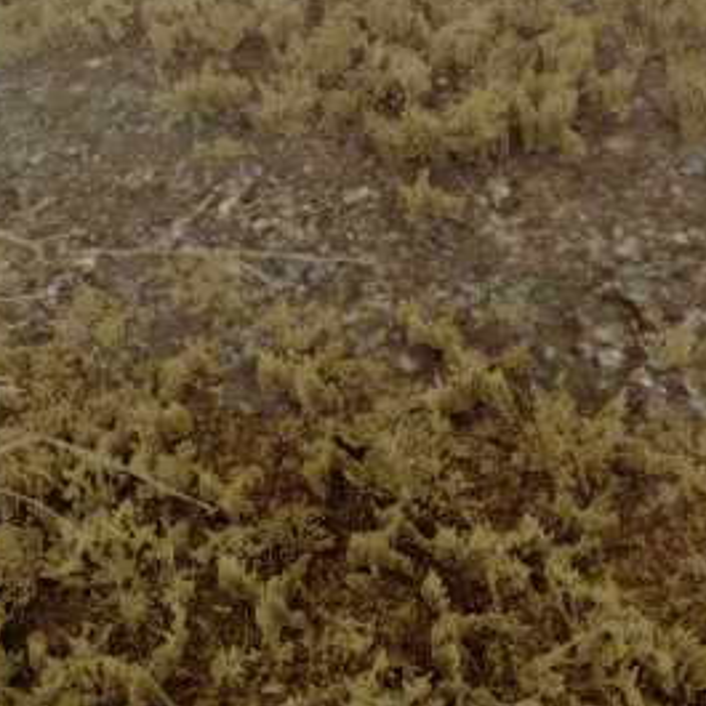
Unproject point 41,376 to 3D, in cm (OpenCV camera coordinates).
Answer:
(-217, 17, 566)

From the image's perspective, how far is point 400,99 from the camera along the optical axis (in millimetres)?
7486

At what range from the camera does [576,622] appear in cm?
451

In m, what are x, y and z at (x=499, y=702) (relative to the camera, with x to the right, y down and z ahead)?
(0.63, 1.64, 4.53)

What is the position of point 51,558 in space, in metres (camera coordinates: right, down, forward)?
(-1.68, 1.13, 4.62)

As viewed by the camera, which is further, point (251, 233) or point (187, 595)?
point (251, 233)

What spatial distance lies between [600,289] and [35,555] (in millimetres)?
3975

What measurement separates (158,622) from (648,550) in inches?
103

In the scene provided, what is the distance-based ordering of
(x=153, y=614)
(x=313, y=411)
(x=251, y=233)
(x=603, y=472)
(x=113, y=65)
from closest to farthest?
(x=153, y=614) < (x=603, y=472) < (x=313, y=411) < (x=251, y=233) < (x=113, y=65)

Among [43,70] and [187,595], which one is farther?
[43,70]

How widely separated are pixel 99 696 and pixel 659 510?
121 inches

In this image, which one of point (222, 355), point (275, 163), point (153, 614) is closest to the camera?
point (153, 614)

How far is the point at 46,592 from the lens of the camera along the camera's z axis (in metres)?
4.90

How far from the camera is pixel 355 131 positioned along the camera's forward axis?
727 cm

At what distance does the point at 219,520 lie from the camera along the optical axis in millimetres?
5141

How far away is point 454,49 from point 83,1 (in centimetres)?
410

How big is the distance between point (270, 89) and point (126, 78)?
1.88 metres

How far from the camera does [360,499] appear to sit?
204 inches

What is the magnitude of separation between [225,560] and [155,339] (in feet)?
6.38

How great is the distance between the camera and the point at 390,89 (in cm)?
746

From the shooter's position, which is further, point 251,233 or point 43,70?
point 43,70

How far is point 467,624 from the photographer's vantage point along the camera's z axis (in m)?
4.58

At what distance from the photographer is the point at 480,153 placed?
6.80m
